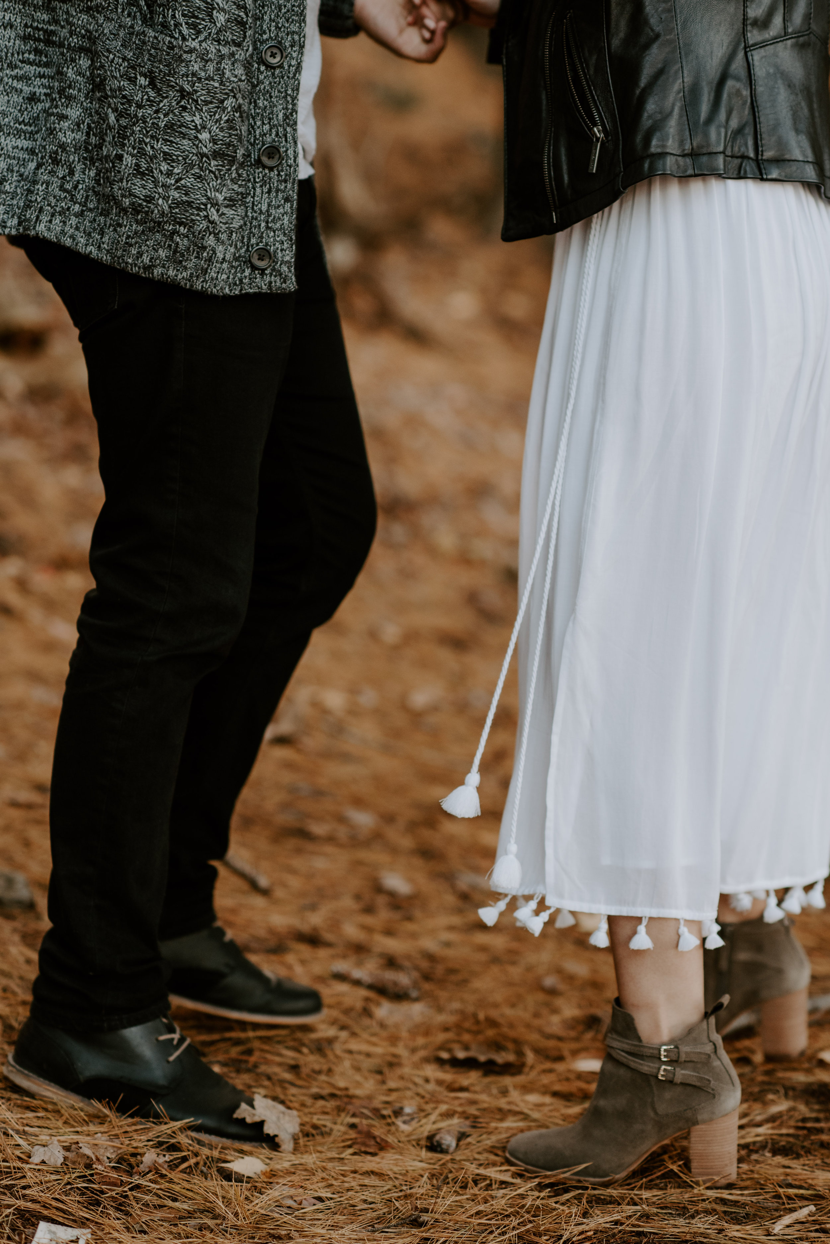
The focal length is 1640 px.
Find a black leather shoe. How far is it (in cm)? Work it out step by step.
Pixel: (131, 1075)
Opposite edges: (16, 1045), (260, 1125)
Span in the image = √((260 − 16)² + (1125 − 1045)²) = 257 px
Real span ≈ 25.6 cm
Depth = focal length × real span ÷ span in the image = 1640 × 25.6 ÷ 257 = 163.4 cm
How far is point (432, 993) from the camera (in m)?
2.028
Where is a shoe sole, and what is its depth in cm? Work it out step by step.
Pixel: (702, 1135)
Opposite edges: (513, 1165), (734, 1145)
Span in the image = √((734 − 513)² + (1165 − 1145)²) = 222 px
Real span ≈ 21.5 cm
Depth = focal length × real span ÷ span in the image = 1640 × 21.5 ÷ 222 = 158.8 cm
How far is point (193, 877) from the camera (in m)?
1.865
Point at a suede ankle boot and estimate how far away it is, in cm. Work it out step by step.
Pixel: (647, 1109)
Opposite edges: (515, 1163), (734, 1071)
Span in the image = √((734 − 515)² + (1163 − 1071)²) = 238 px
Real span ≈ 23.0 cm
Depth = focal length × real span ÷ span in the image = 1640 × 23.0 ÷ 238 = 158.5 cm
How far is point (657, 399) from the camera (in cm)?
153.7
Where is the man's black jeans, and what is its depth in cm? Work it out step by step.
Pixel: (191, 598)
Opposite edges: (103, 1028), (302, 182)
Span in the image = √((302 − 103)² + (1028 − 182)²) = 869 px
Real span ≈ 85.5 cm
Depth = focal length × real span ÷ span in the image = 1640 × 85.5 ÷ 869 = 161.4 cm
